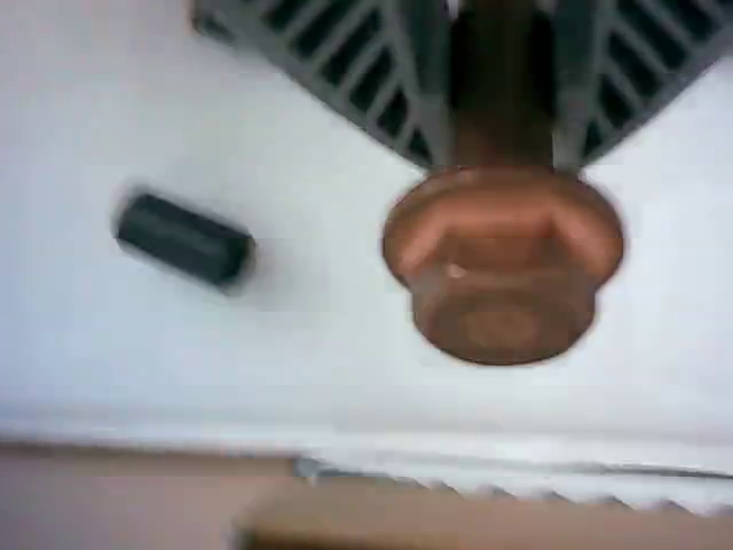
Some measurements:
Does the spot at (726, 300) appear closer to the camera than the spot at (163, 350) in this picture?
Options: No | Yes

No

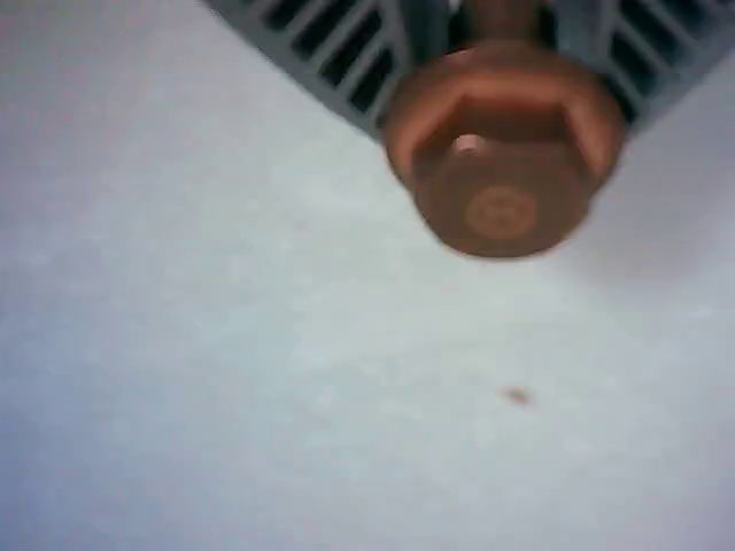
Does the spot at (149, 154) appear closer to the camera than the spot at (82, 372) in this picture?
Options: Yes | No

Yes

